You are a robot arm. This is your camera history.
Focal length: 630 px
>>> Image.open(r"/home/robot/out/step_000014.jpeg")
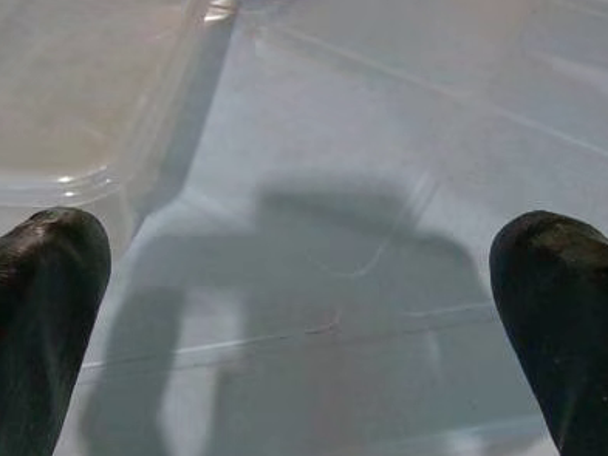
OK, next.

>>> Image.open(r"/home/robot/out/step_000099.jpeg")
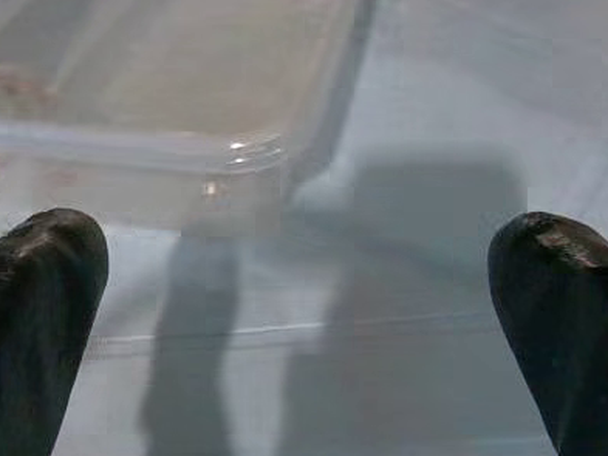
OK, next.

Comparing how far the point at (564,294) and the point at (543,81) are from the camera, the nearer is the point at (564,294).
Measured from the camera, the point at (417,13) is 0.280 meters away.
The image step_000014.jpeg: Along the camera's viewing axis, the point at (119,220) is 0.185 meters out.
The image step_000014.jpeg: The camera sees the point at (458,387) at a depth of 0.165 meters.
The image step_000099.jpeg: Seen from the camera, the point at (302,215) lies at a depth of 0.198 meters.
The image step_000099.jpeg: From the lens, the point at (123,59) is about 0.265 meters away.
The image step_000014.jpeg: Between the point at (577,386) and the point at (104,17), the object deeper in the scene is the point at (104,17).
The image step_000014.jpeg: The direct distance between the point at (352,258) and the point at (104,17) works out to 0.193 meters.
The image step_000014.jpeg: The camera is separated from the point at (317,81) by 0.268 meters.
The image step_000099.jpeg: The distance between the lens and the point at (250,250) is 0.190 meters.
